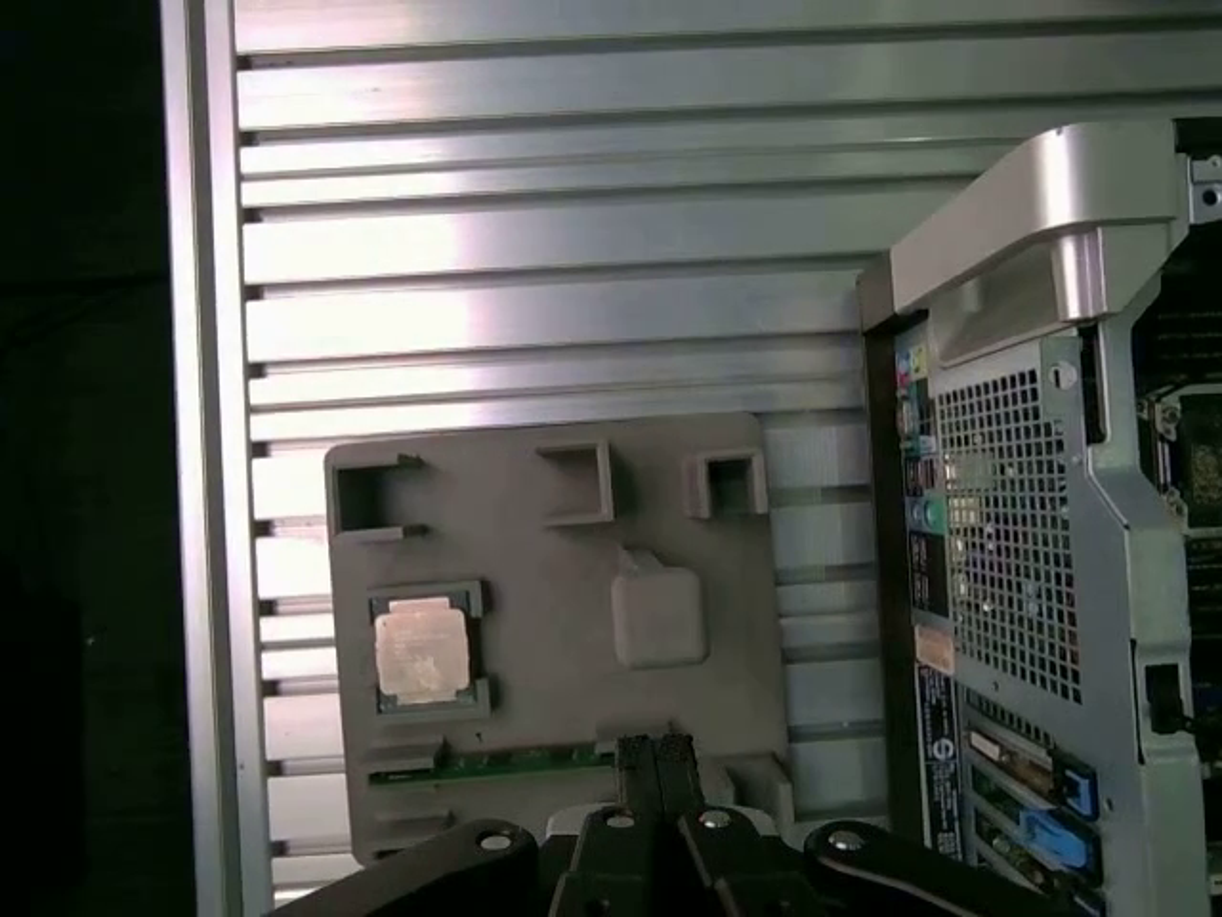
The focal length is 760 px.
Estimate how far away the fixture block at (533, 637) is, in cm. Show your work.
True size ≈ 21.6 cm
Edges: (339, 650), (777, 622)
Apparent size = √((777 − 339)² + (650 − 622)²) = 439 px
Distance = focal length × true size / apparent size = 760 × 21.6 / 439 = 37.4 cm
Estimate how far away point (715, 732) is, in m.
0.372
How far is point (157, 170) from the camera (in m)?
1.203
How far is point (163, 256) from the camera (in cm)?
120.0
